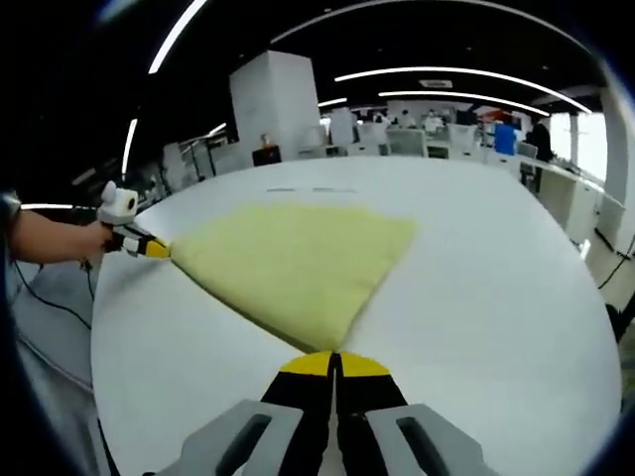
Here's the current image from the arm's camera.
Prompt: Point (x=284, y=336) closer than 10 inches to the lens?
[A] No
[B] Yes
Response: B

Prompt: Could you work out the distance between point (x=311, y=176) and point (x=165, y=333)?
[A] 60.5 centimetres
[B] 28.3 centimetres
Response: A

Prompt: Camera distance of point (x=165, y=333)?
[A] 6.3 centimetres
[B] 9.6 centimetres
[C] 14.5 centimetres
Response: C

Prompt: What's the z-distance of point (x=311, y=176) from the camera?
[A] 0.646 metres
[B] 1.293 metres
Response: A

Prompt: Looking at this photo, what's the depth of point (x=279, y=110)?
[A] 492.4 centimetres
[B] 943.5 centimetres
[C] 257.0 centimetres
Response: C

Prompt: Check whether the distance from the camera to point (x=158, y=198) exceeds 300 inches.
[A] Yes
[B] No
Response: B

